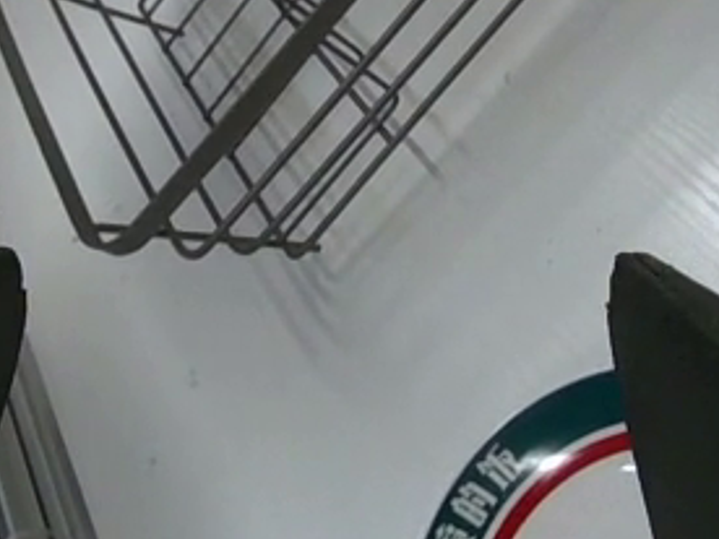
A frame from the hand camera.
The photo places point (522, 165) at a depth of 37.7 centimeters.
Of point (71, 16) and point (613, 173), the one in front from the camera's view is point (613, 173).
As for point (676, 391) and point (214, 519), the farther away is point (214, 519).
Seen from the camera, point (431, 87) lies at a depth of 41.5 centimeters.
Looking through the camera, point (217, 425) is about 44.3 centimeters away.
